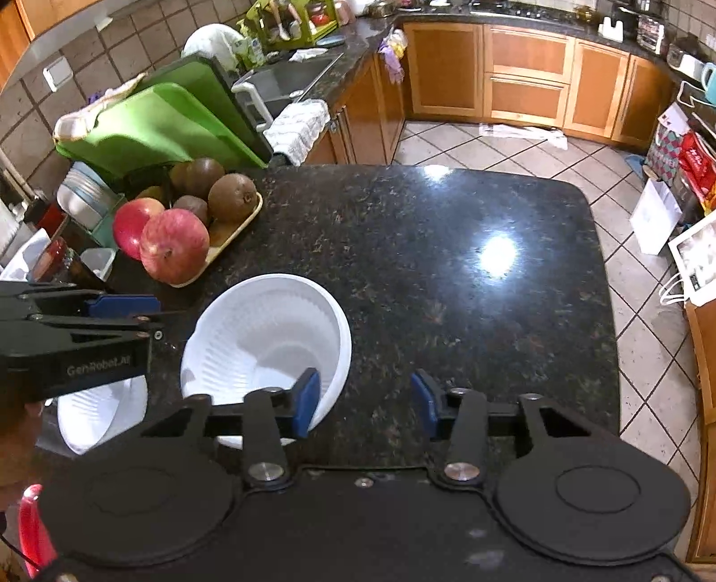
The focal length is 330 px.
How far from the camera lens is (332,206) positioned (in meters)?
0.35

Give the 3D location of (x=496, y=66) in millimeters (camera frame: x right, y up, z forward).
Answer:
(820, 1445, 1606)

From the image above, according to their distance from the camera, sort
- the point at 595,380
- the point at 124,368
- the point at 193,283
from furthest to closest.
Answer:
1. the point at 193,283
2. the point at 595,380
3. the point at 124,368

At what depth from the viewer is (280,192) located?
386mm

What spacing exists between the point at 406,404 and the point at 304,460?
0.281ft

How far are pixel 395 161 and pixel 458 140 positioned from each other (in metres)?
0.47

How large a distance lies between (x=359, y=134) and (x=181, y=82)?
912mm

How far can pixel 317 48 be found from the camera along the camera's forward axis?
116.9 cm

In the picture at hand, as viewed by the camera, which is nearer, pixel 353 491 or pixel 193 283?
pixel 353 491

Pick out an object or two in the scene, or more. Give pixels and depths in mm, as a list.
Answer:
- table (448, 278): 281 mm

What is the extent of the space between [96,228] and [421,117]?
2254 millimetres

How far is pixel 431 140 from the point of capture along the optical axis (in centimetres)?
200.4

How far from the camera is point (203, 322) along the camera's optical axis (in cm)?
23.0

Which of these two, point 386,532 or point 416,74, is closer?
point 386,532

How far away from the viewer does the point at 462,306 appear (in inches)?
10.43

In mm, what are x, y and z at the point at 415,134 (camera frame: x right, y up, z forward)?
(340, 1116, 2072)

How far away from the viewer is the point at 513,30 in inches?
53.09

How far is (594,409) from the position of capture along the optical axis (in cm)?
19.8
